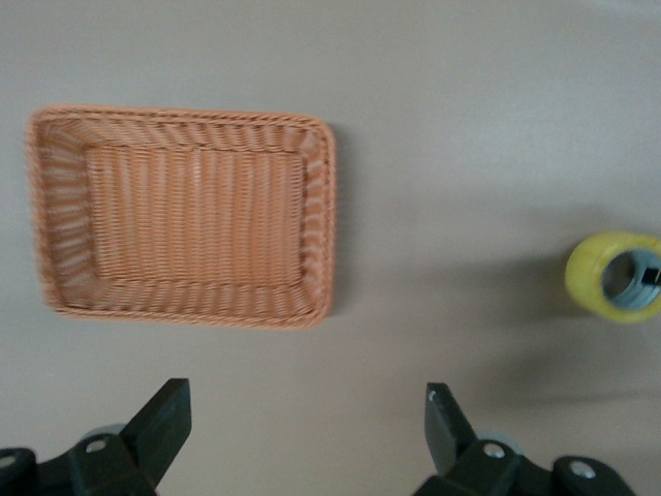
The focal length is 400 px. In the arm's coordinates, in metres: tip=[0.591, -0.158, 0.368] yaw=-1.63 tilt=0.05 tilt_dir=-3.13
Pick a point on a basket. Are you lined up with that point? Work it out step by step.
Basket: pixel (178, 216)
Where the gripper would land: (324, 270)
Error right in the picture ≈ -0.188 m
Error up in the picture ≈ 0.065 m
Picture right, in the arm's axes = (cos(yaw), sin(yaw)) = (cos(-1.63), sin(-1.63)) = (-0.059, -0.998)
Picture up, in the arm's axes = (-sin(yaw), cos(yaw)) = (0.998, -0.059)
Move = error right × picture right + error up × picture up = -0.188 × (-0.059, -0.998) + 0.065 × (0.998, -0.059) = (0.076, 0.184) m
Target = tip + move = (0.591, -0.158) + (0.076, 0.184) = (0.667, 0.026) m
Length of the move = √(0.076² + 0.184²) = 0.199 m
Lined up (within 0.02 m)? 0.199 ≥ 0.02, so no
